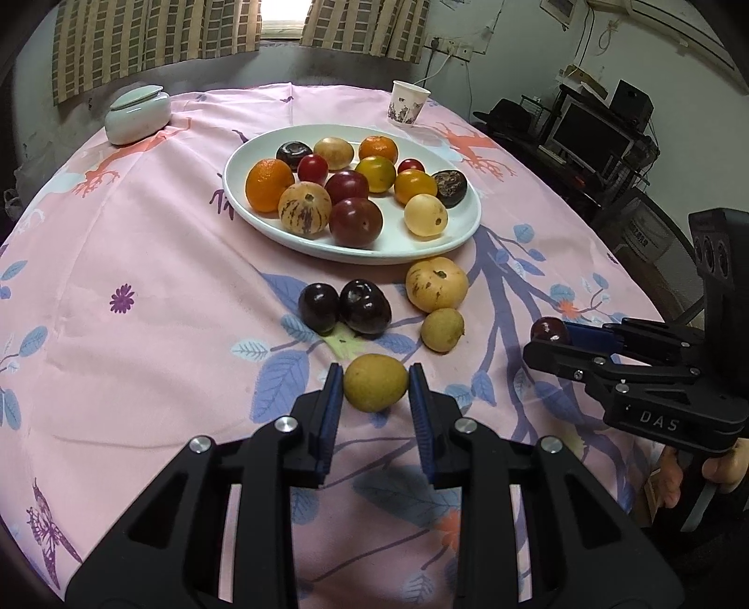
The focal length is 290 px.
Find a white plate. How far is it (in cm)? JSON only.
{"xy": [461, 234], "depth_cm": 23.1}
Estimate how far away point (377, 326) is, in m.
0.17
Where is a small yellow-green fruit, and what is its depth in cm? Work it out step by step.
Location: (443, 329)
Edges: (428, 348), (456, 309)
Span in pixels = √((456 - 428)² + (348 - 309)²) = 48 px
True span ≈ 3.1 cm
Distance from the camera = focal length · true span / span in pixels = 290 · 3.1 / 48 = 18.7 cm
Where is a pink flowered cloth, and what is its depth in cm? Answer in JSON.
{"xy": [141, 281], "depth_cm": 16.7}
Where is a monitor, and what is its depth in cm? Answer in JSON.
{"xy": [590, 136], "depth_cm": 97.5}
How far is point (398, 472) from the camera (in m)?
0.13
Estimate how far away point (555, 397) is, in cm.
18.0
